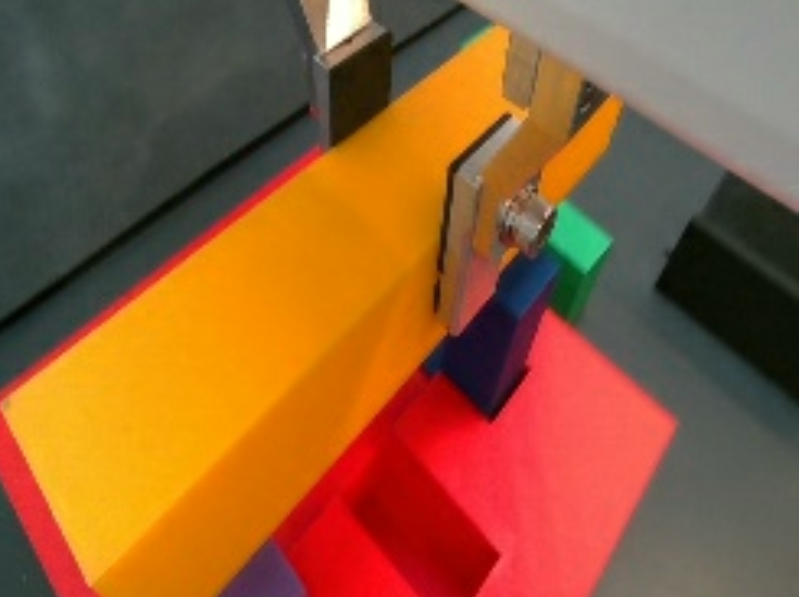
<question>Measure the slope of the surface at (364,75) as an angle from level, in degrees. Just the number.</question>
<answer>83</answer>
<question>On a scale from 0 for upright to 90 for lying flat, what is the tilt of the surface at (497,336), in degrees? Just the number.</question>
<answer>0</answer>
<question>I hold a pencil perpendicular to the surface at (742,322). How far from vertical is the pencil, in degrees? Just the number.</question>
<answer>90</answer>
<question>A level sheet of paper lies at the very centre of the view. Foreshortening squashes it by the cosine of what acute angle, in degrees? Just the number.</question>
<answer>42</answer>
